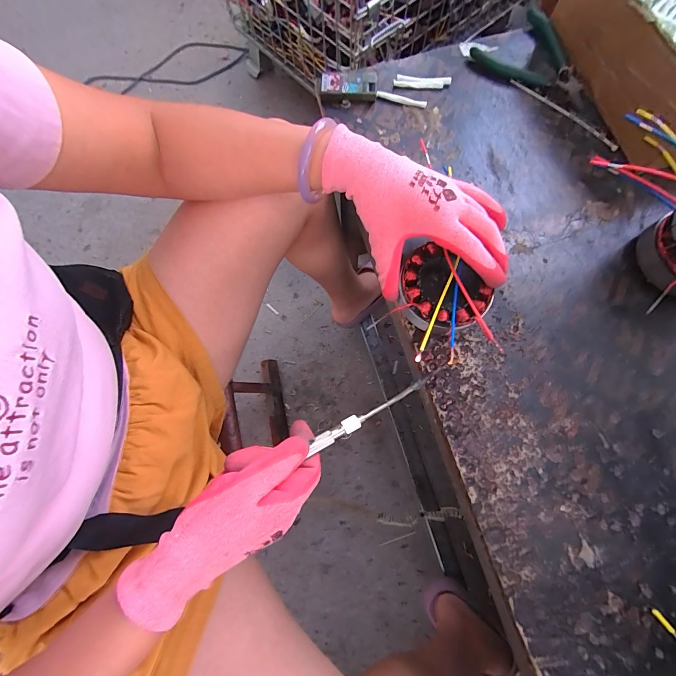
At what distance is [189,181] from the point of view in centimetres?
31.0

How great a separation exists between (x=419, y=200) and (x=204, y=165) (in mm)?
191

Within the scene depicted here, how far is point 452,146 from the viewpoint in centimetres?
39.3

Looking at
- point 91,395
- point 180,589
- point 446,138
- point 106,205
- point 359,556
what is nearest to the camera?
point 180,589

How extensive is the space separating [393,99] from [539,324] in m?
0.32

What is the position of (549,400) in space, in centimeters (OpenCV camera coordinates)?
(20.0, 5.9, 31.7)

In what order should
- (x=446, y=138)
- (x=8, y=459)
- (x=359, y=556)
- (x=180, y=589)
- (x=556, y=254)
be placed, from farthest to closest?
(x=359, y=556), (x=446, y=138), (x=556, y=254), (x=180, y=589), (x=8, y=459)

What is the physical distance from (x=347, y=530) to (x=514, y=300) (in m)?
0.68

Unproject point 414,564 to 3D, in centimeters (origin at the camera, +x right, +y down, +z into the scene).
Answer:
(17.1, 50.7, 74.9)

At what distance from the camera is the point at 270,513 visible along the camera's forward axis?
9.11 inches

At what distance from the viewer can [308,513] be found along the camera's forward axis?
0.78 meters

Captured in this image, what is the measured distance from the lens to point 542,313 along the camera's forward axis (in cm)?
34.0

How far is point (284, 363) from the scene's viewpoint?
90.0 cm

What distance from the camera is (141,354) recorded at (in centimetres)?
34.9

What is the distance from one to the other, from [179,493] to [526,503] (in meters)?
0.33

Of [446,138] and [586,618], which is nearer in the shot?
[586,618]

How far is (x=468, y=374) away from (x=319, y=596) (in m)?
0.73

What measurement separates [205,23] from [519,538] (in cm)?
178.8

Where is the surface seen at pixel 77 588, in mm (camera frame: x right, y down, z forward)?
(-223, 215, 287)

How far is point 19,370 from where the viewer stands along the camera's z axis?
175 millimetres

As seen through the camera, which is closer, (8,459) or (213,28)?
(8,459)

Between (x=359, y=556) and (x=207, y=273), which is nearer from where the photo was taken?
(x=207, y=273)

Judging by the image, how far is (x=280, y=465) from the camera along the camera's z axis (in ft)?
0.80
